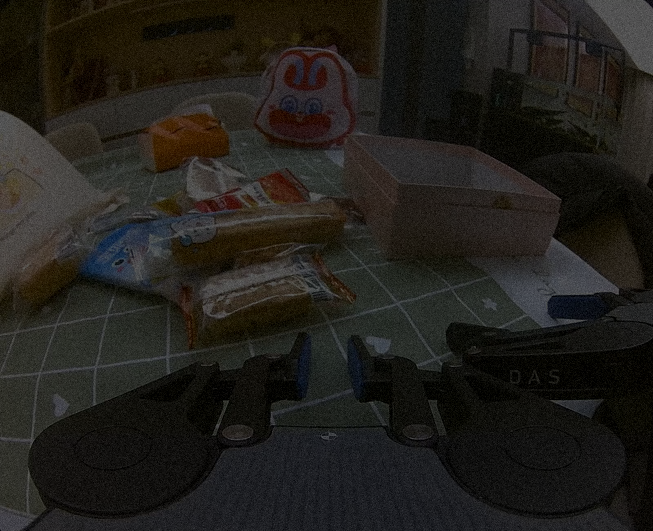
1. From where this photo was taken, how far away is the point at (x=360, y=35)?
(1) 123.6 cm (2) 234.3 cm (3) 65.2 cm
1
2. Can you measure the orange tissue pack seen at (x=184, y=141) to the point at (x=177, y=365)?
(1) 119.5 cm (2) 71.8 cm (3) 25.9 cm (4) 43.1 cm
4
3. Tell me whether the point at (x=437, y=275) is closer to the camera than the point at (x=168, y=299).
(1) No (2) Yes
1
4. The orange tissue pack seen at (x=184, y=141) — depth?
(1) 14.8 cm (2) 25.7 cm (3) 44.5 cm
3
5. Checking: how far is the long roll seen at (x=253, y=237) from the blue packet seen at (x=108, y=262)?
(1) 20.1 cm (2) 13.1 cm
2
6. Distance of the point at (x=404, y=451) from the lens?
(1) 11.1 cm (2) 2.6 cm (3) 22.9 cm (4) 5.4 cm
4
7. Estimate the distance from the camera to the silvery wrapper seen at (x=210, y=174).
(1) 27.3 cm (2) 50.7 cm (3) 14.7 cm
1
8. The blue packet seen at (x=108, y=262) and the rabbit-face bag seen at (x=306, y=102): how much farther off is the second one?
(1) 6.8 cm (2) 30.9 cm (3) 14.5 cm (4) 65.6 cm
2
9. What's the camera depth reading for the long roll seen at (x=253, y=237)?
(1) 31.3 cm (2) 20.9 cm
2
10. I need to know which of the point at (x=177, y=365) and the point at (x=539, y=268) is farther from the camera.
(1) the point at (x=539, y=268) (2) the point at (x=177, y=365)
1
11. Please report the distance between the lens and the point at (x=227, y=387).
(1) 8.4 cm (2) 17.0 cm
1
